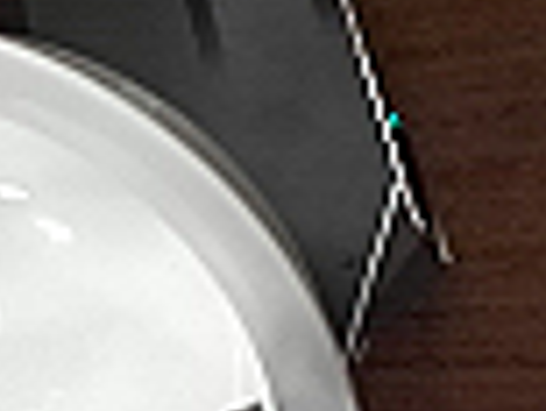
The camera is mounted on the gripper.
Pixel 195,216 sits 14.0 centimetres from the camera.
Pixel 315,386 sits 14.7 centimetres from the camera.
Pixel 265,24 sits 43.3 centimetres from the camera.
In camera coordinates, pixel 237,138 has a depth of 43.6 centimetres.
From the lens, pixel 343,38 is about 43.0 centimetres away.
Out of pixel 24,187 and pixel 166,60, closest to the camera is pixel 24,187.
